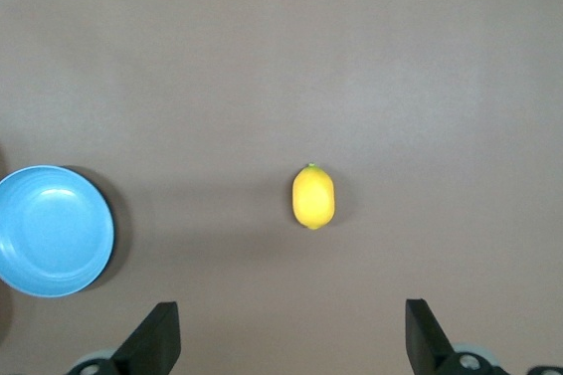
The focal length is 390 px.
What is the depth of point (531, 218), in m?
0.572
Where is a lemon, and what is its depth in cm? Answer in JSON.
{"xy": [312, 188], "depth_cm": 52.0}
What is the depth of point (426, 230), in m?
0.577
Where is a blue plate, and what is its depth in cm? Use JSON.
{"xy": [56, 233], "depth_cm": 58.3}
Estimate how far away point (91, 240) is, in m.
0.580
